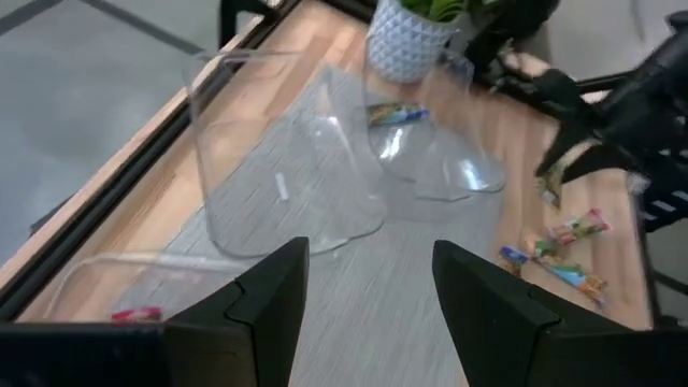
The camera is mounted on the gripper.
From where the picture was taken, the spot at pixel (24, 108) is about 1346 millimetres away.
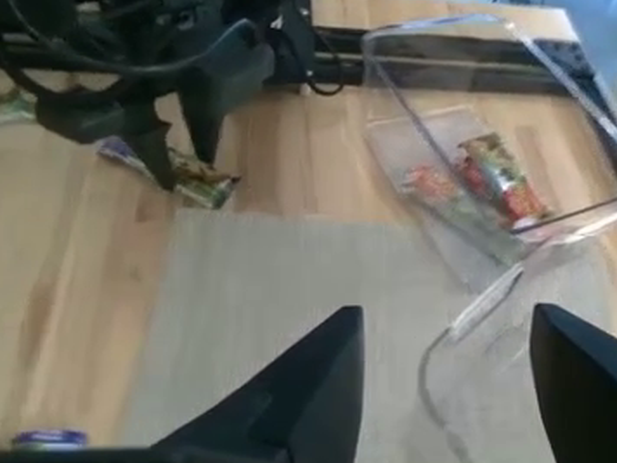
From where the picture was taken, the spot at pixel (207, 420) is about 68 millimetres away.
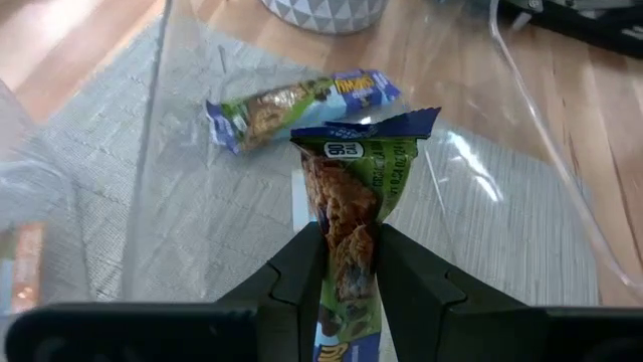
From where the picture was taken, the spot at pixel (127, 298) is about 161 millimetres away.
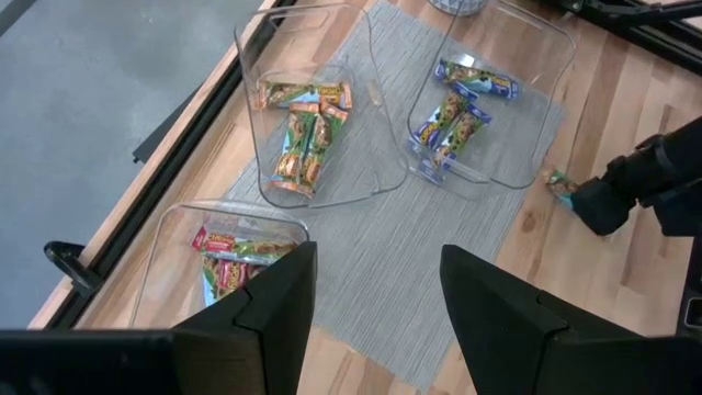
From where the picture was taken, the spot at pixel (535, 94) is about 582 millimetres away.
